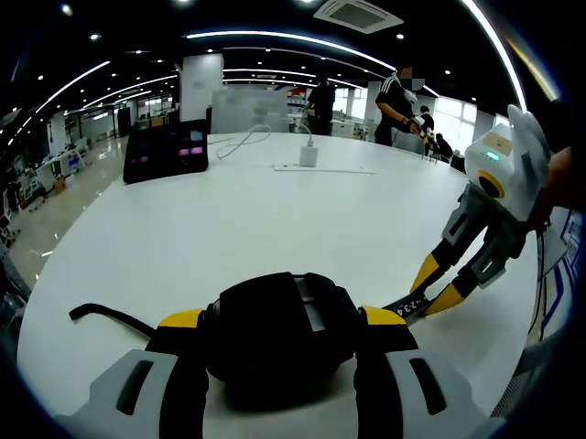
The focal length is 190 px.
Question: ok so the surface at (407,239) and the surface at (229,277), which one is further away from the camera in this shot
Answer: The surface at (407,239) sits farther back.

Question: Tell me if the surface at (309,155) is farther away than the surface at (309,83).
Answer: No.

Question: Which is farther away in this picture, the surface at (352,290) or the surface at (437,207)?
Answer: The surface at (437,207) is the farther one.

